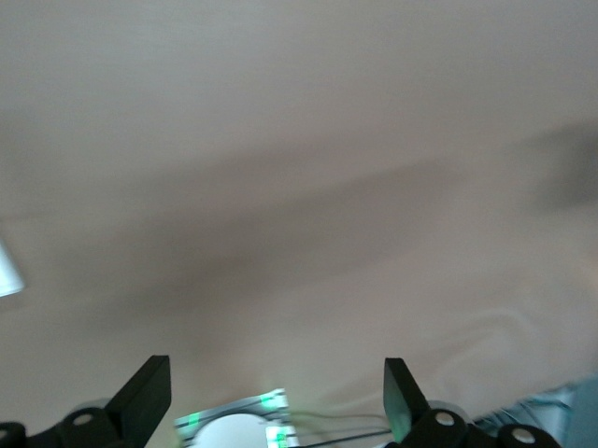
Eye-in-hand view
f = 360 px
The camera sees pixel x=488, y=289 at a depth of 70 cm.
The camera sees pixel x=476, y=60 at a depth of 52 cm.
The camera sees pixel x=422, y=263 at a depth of 64 cm.
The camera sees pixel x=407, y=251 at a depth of 62 cm.
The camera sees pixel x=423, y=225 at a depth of 61 cm.
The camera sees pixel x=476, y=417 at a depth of 84 cm.
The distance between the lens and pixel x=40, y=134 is 43 cm.
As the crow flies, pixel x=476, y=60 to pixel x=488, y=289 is 42 cm.
